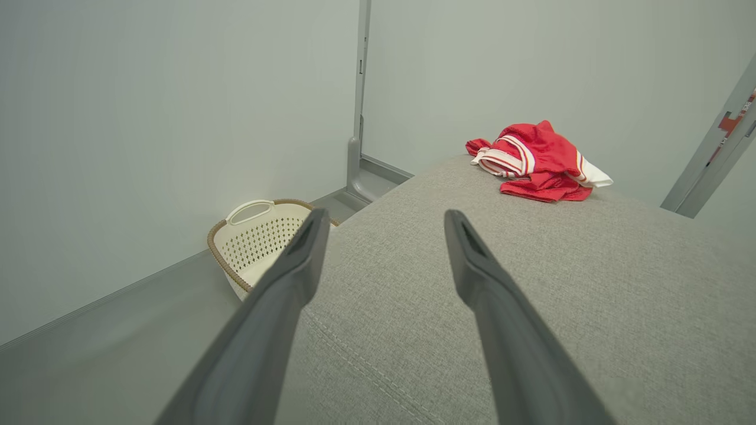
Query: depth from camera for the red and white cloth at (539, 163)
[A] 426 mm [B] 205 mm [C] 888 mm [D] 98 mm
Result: [A]
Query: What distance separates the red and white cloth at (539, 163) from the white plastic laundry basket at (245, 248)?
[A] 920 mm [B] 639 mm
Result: [B]
